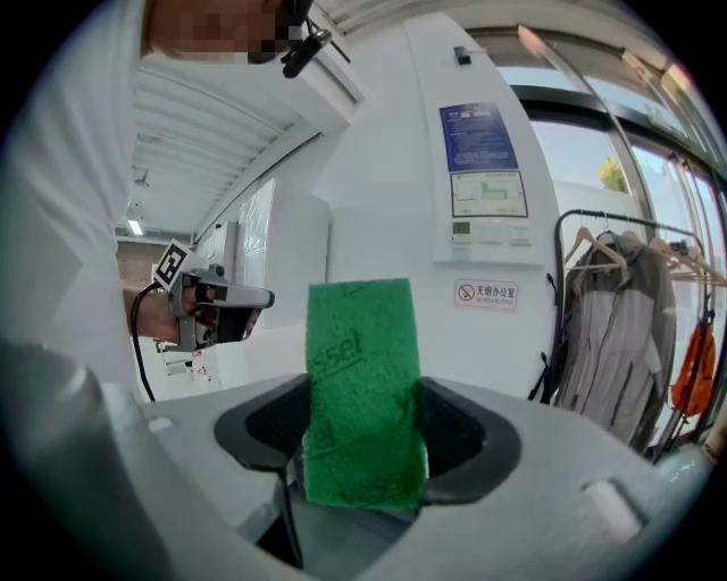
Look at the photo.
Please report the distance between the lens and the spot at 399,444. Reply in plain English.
The depth is 74mm.
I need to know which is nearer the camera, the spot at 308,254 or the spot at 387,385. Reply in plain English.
The nearer one is the spot at 387,385.
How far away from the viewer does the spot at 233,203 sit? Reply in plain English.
I'd estimate 2169mm.
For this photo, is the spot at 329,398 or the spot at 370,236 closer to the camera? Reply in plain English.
Closer: the spot at 329,398
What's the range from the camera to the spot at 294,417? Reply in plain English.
It's roughly 70mm from the lens.
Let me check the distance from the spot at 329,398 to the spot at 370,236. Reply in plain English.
Roughly 862mm.
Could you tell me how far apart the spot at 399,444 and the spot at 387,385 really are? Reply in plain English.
Somewhere around 35mm.
